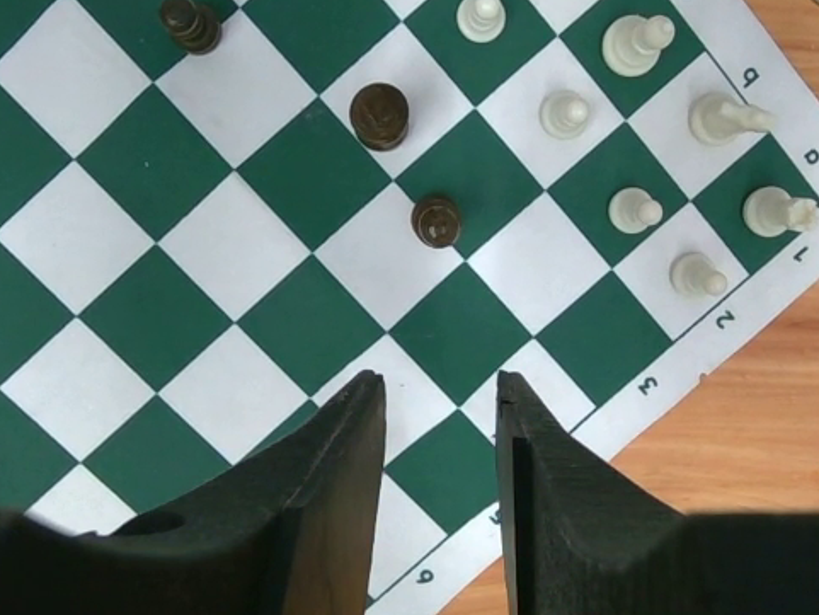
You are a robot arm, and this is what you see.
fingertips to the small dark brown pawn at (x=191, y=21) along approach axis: 0.118 m
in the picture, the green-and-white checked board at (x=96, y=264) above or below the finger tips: above
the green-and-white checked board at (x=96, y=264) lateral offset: 0.120 m to the left
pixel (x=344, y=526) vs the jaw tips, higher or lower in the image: lower
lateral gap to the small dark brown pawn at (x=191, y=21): 0.076 m to the left
